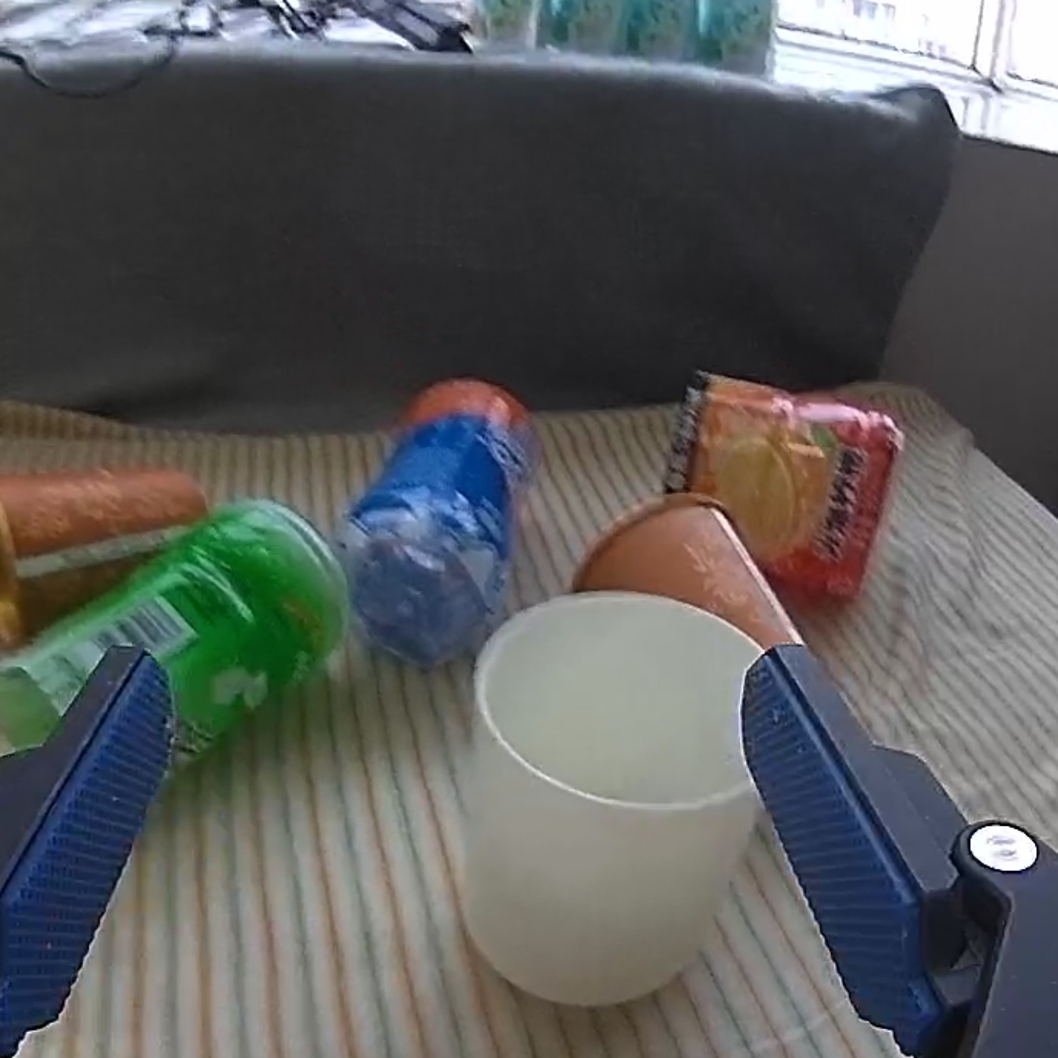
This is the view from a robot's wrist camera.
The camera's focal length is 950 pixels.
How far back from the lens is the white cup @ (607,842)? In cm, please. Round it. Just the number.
19
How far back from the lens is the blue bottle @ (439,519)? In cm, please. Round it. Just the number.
33
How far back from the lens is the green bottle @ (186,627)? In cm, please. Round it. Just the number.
28
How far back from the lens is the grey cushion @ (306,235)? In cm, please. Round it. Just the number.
52
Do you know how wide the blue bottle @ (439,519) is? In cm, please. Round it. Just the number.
6
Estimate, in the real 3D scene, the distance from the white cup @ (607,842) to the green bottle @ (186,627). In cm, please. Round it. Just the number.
15
